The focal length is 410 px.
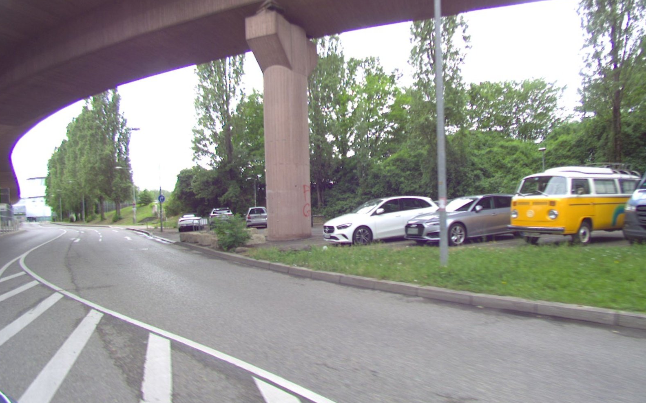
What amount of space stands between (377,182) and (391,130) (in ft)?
52.2

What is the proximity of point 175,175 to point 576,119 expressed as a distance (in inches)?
1557

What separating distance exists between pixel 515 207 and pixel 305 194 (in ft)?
30.8

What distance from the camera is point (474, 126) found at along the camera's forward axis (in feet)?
118

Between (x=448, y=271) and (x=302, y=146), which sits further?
(x=302, y=146)

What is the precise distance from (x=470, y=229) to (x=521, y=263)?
3889mm

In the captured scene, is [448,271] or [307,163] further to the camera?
[307,163]

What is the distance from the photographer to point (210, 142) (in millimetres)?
41215

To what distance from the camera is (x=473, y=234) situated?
38.2 feet

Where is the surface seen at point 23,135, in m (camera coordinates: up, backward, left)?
(8.05, -53.03, 37.52)

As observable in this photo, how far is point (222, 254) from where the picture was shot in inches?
586

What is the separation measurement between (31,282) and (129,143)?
70.3 metres

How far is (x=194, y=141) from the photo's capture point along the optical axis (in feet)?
137

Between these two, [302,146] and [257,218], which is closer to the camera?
[302,146]

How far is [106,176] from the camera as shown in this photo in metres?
70.9

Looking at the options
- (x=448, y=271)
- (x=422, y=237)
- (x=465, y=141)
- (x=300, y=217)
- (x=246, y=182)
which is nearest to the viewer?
(x=448, y=271)

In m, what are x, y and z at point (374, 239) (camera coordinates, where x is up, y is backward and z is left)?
(-1.29, -14.16, -1.82)

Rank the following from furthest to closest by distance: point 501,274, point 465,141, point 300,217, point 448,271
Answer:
point 465,141 > point 300,217 > point 448,271 > point 501,274

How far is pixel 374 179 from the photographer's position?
3316cm

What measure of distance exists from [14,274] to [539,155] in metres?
31.6

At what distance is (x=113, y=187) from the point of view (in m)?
70.0

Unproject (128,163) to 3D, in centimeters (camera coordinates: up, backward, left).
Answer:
(646, -7277, 3386)

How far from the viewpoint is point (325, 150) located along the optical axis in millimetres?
39411
